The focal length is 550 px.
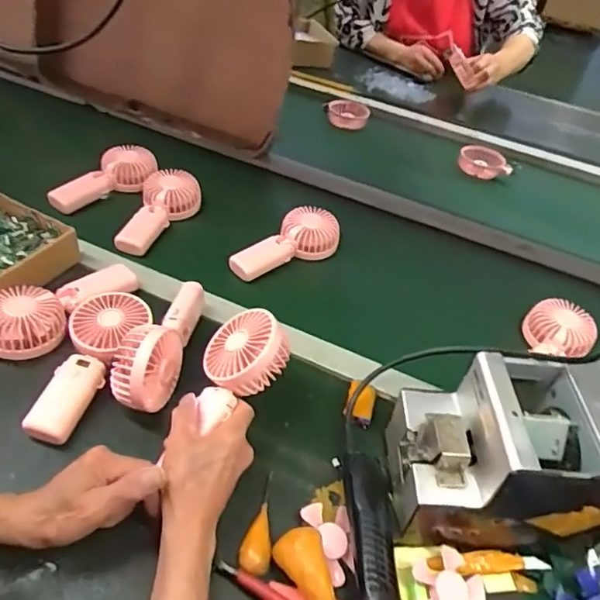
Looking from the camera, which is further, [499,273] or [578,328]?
[499,273]

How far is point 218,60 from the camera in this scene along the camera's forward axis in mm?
1227

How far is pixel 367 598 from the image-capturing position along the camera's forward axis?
0.435m

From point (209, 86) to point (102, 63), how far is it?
0.277 metres

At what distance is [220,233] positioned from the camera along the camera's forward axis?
36.15 inches

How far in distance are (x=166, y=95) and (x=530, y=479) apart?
4.180 ft

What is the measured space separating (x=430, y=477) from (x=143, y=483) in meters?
0.246

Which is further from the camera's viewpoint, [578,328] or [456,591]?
[578,328]

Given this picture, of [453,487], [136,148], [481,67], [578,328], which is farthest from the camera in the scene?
[481,67]

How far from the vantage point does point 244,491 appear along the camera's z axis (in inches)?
20.39

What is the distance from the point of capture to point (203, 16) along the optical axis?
109.9 centimetres

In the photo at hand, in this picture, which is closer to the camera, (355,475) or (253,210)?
(355,475)

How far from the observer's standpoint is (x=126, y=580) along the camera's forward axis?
1.535 feet

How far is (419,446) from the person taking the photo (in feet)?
1.647

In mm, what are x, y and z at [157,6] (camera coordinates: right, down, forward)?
(-290, -598, 1114)

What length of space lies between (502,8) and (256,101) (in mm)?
671

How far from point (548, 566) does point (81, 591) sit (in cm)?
41.3

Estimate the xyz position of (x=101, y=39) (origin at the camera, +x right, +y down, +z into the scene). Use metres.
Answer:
(-0.463, -0.608, 1.277)

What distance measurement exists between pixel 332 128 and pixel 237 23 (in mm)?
277

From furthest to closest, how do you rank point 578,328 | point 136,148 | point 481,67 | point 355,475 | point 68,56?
point 68,56, point 481,67, point 136,148, point 578,328, point 355,475

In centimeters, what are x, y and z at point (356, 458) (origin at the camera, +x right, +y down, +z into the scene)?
(5.7, 16.0, 55.1)

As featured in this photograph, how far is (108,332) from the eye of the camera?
59.8 cm

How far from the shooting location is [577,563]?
0.511 m
